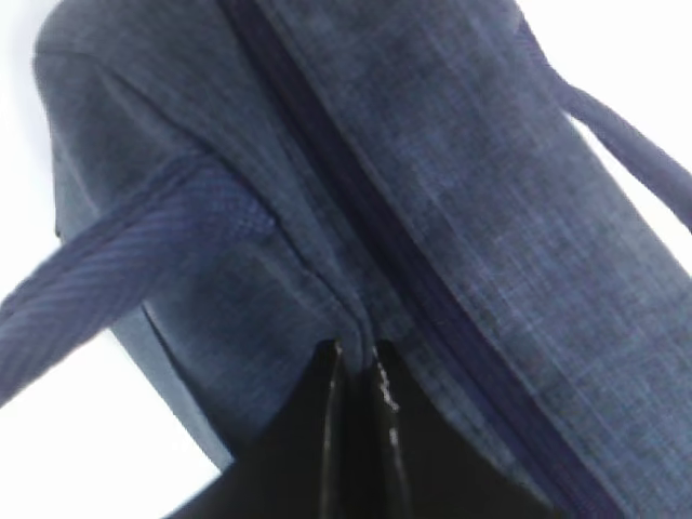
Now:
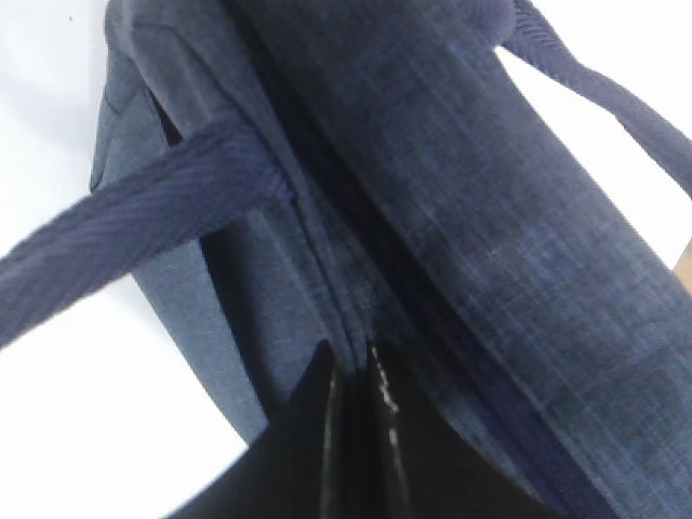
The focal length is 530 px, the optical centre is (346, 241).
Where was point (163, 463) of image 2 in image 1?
out of view
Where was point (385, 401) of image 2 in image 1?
on the gripper
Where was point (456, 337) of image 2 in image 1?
moved
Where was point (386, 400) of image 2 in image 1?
on the gripper
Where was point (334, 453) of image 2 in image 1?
on the gripper
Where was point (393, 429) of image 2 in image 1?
on the gripper
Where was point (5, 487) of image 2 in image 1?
out of view
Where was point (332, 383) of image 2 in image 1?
on the gripper
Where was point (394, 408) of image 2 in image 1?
on the gripper
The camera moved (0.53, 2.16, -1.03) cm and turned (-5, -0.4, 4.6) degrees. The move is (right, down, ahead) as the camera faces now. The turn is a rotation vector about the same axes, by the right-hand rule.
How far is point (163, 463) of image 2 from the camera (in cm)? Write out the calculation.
Same point in image 1: out of view, so can't triangulate
Depth by eye ≈ 28.1 cm
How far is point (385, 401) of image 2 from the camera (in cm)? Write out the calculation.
Same point in image 1: it moves with the camera, so can't triangulate
Depth by eye ≈ 9.2 cm
